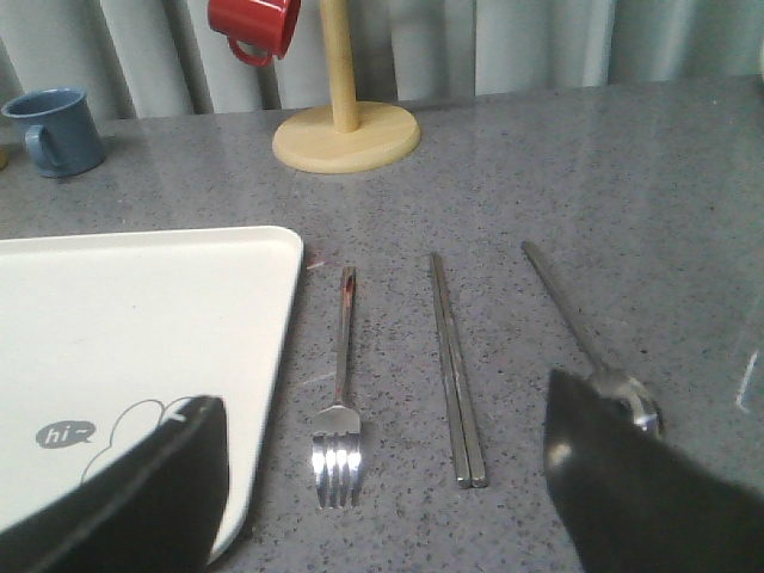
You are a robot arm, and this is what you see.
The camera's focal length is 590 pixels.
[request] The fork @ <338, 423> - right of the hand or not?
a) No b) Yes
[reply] a) No
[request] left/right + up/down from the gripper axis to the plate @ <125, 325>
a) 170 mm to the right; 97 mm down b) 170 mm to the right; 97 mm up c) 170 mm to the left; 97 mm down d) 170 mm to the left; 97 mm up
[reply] c) 170 mm to the left; 97 mm down
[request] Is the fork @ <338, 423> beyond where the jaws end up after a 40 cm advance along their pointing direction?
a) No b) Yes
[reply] a) No
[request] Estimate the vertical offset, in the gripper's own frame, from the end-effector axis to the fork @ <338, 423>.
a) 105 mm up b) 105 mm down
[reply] b) 105 mm down
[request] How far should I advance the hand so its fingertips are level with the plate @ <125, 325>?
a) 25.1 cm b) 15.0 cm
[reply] a) 25.1 cm
